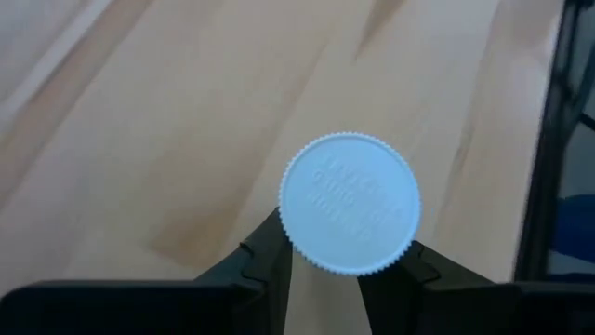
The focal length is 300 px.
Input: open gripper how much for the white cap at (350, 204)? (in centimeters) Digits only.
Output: 2.7
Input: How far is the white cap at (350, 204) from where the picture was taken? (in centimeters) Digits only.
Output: 5.7
